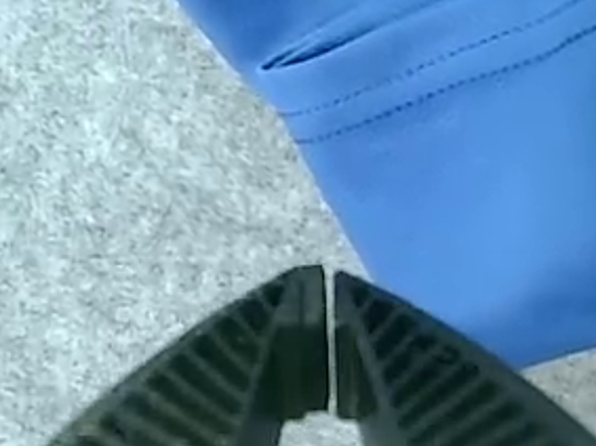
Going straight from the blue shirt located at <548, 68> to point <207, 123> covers 11.0 centimeters.
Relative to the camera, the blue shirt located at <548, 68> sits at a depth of 17.8 centimeters.
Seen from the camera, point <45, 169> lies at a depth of 28.3 centimeters.
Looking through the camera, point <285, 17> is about 21.7 centimeters away.
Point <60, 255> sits 28.7 centimeters from the camera.
